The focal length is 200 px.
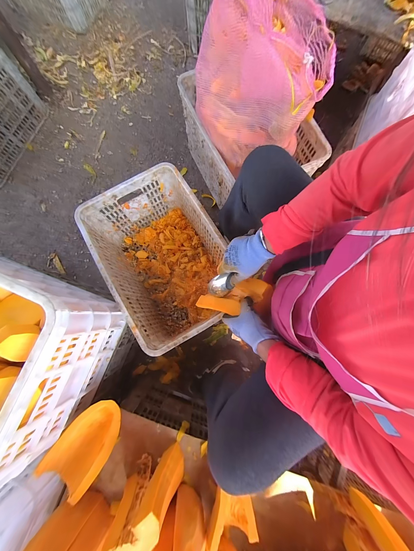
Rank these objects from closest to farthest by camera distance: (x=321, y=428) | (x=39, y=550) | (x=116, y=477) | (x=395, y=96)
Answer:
1. (x=321, y=428)
2. (x=39, y=550)
3. (x=116, y=477)
4. (x=395, y=96)

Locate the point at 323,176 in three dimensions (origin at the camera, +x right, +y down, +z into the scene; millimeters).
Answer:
(198, -168, 334)

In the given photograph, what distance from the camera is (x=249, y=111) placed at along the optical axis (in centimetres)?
53.0

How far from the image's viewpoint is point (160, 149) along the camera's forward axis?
976 mm

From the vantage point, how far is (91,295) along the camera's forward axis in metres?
0.581

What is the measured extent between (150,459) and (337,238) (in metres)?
0.683

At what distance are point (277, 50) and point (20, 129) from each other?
116.6cm

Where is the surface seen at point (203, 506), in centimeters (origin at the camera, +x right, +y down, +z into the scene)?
(-0.8, 55.5, 47.0)

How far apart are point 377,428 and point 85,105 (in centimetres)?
153.7

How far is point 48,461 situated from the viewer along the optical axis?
0.440m

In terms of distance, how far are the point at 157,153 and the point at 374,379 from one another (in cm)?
113.2

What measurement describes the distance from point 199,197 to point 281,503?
1072 millimetres

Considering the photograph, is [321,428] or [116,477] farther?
[116,477]

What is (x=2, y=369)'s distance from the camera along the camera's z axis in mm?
353

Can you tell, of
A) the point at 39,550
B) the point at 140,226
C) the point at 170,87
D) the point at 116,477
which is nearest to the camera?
the point at 39,550

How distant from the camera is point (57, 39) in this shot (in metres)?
1.058

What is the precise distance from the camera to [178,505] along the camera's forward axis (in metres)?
0.436

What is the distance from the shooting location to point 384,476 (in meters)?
0.215

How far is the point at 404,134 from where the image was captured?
227 millimetres

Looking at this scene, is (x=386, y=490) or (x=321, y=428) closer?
(x=386, y=490)

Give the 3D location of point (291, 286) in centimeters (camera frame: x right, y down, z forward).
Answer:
(17.4, 2.3, 40.3)

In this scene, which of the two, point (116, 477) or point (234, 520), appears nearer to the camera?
point (234, 520)

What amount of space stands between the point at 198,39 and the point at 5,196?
4.048ft
